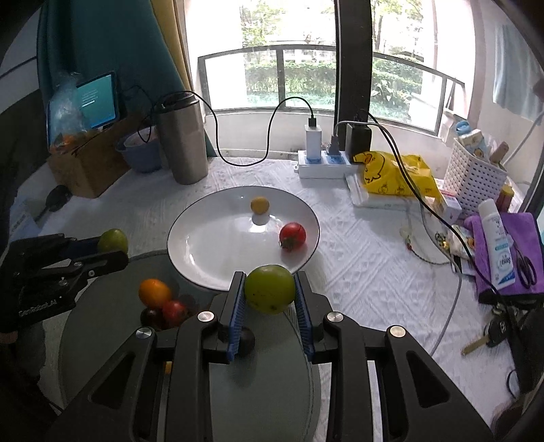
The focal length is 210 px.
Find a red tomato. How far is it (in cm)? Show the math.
Position in the image: (292, 235)
Endpoints: (292, 222), (292, 251)
Apparent size = 251 - 222 = 29 px
Real size ~ 3.2 cm
Depth = focal length * real size / apparent size = 210 * 3.2 / 29 = 23.2 cm
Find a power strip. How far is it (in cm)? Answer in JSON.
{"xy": [323, 163], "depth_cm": 35.4}
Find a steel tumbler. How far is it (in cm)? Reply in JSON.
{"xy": [183, 143], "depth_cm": 32.4}
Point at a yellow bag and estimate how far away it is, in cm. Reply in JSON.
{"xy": [397, 173], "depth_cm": 25.4}
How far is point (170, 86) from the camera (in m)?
0.327
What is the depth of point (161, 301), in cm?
17.5
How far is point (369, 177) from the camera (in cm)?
28.7
